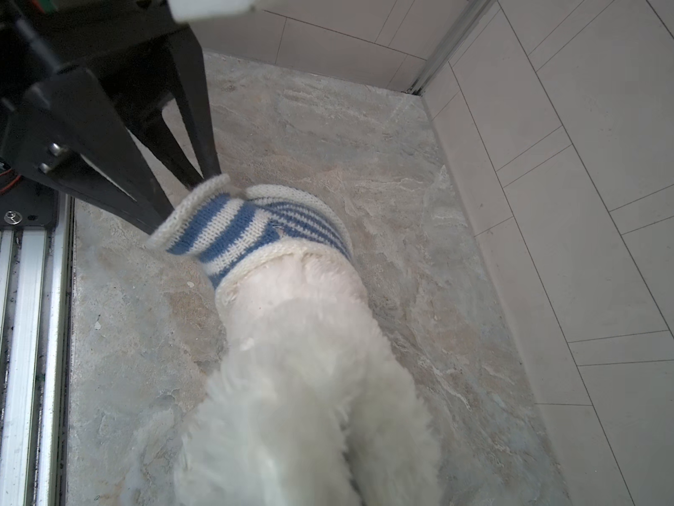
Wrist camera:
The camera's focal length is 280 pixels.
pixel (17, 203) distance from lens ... 0.29 m.
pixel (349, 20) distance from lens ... 0.63 m.
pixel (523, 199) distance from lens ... 0.61 m.
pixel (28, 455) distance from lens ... 0.23 m.
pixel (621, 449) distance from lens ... 0.49 m.
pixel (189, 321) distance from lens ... 0.34 m.
